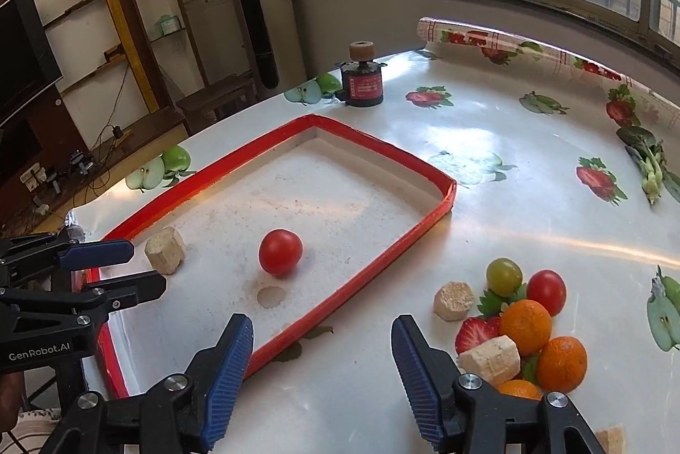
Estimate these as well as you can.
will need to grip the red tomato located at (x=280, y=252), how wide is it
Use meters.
About 0.03 meters.
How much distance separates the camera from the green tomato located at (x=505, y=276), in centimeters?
I'd estimate 19 centimeters.
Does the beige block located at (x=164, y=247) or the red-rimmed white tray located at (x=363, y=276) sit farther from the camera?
The beige block sits farther back.
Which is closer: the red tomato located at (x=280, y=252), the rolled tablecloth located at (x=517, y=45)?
Pretty sure it's the red tomato.
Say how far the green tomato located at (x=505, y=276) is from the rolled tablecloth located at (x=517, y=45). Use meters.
0.44 meters
